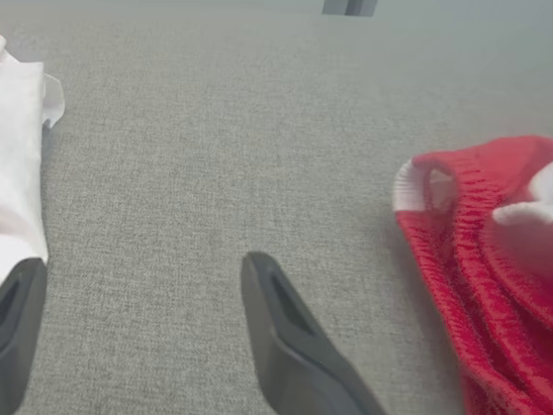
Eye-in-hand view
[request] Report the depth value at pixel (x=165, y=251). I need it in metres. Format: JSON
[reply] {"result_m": 0.186}
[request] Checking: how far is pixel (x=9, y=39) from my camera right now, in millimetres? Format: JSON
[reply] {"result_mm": 291}
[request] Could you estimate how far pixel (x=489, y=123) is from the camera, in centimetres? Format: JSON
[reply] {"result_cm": 30.4}
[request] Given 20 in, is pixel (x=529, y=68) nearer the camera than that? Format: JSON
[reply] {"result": true}
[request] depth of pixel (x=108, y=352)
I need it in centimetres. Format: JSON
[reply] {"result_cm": 15.4}
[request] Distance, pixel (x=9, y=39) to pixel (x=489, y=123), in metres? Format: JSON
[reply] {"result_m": 0.291}
